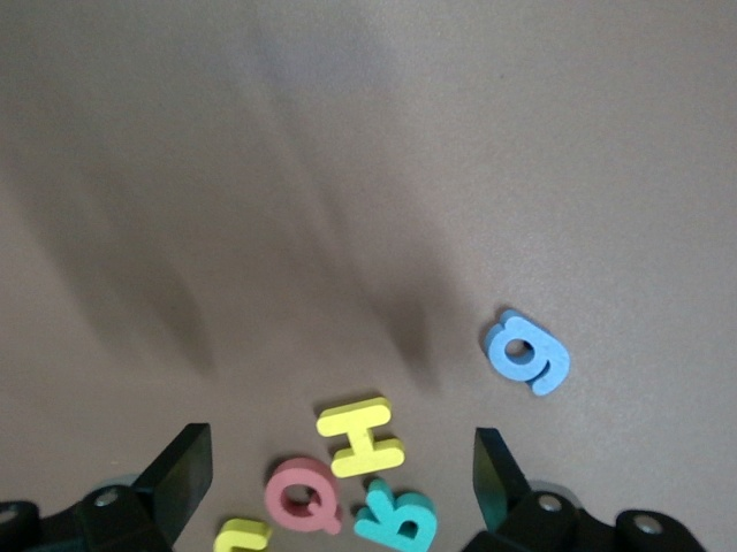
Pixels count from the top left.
Need depth of the point at (457, 54) from the camera. Give it in centimeters. Answer: 16.0 centimetres.
Next: the point at (181, 21) or the point at (291, 421), which is closer to the camera? Answer: The point at (181, 21).
Quick one: depth of the teal letter at (397, 515), in centimeters? Answer: 19.3 centimetres.
How far do you reckon the point at (124, 453) is from the teal letter at (397, 515), in centimeters? Answer: 12.9 centimetres.
I need to know: is the point at (124, 453) nearer the camera than the point at (662, 257) is? Answer: No.
How far off is the point at (158, 303) from whoever took this picture, in centimeters? Answer: 18.9 centimetres.
please estimate depth for the point at (553, 294)
Give it in centimeters. Answer: 17.5 centimetres.
